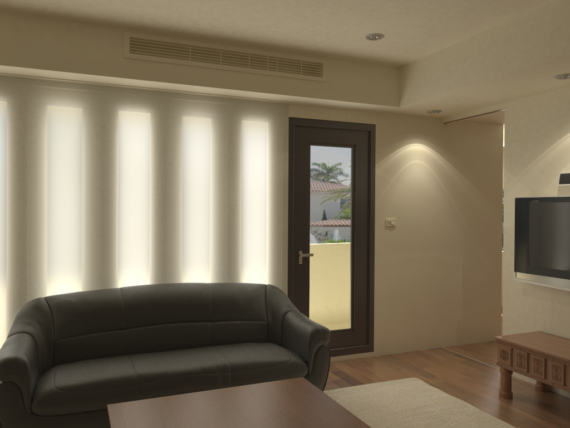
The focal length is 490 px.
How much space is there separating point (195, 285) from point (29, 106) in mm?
1964

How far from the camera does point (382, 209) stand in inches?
208

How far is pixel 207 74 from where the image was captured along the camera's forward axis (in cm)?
422

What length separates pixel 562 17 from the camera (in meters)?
3.33

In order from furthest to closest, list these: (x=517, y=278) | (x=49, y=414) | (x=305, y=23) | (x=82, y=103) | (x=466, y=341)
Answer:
(x=466, y=341), (x=517, y=278), (x=82, y=103), (x=305, y=23), (x=49, y=414)

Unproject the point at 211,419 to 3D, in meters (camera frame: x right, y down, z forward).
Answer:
(-0.38, 1.05, 2.53)

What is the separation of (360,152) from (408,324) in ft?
6.41

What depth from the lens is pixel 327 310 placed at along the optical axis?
5100 mm

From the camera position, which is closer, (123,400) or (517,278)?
(123,400)

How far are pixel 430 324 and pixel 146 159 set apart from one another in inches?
140

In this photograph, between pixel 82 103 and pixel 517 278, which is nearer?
pixel 82 103

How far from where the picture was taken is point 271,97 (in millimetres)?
4611

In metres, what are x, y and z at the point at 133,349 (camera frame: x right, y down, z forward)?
(-1.18, 1.05, 3.84)

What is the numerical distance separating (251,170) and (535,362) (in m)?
2.87

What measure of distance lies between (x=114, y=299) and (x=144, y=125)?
4.94ft

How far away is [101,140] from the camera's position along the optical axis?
4155 mm

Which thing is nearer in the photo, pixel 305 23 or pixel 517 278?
pixel 305 23

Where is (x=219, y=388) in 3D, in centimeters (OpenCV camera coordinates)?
(-47, 123, 350)

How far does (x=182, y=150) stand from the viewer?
14.5ft

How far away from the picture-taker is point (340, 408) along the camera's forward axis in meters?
2.68

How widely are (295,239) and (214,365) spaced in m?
1.72

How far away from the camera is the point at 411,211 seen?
5.43m

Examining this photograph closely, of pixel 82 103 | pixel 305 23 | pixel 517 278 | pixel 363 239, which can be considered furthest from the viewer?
pixel 363 239
